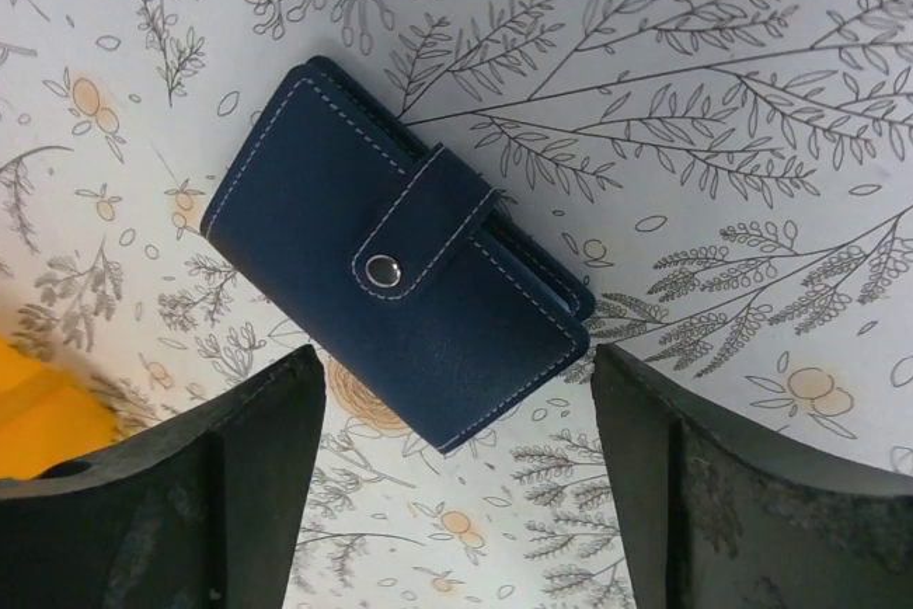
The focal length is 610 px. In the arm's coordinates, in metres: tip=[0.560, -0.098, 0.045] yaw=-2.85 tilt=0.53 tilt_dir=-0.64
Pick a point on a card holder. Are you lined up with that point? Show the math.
Card holder: at (354, 222)
Where the gripper would land: (478, 323)
Error right in the picture ≈ -0.036 m
Error up in the picture ≈ 0.024 m
Picture right, in the arm's axes = (cos(yaw), sin(yaw)) = (cos(-2.85), sin(-2.85)) = (-0.958, -0.287)
Picture up, in the arm's axes = (-sin(yaw), cos(yaw)) = (0.287, -0.958)
Move = error right × picture right + error up × picture up = -0.036 × (-0.958, -0.287) + 0.024 × (0.287, -0.958) = (0.041, -0.013) m
New position = tip + move = (0.560, -0.098) + (0.041, -0.013) = (0.601, -0.111) m
Distance to move = √(0.041² + (-0.013)²) = 0.043 m
Lined up (within 0.02 m)? 0.043 ≥ 0.02, so no
